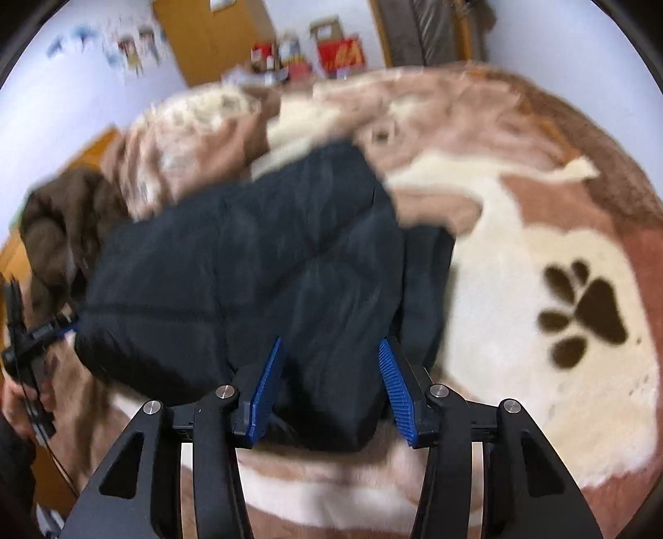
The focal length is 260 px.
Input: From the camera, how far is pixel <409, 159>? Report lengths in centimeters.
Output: It's about 35 cm away.
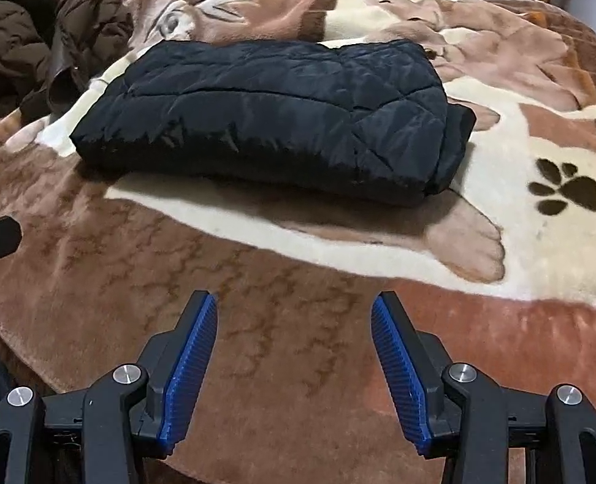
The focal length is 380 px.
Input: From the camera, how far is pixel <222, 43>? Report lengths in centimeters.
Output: It's about 74 cm away.
